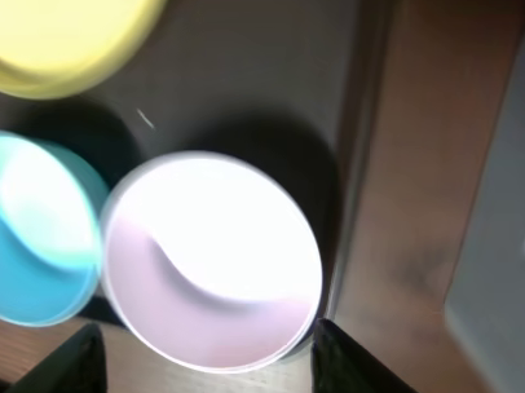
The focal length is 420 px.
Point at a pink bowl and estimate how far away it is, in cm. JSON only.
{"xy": [206, 225], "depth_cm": 26.1}
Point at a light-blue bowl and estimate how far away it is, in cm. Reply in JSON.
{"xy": [16, 193], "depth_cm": 29.3}
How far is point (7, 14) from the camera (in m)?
0.270
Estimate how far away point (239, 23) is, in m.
0.232
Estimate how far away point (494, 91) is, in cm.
20.8
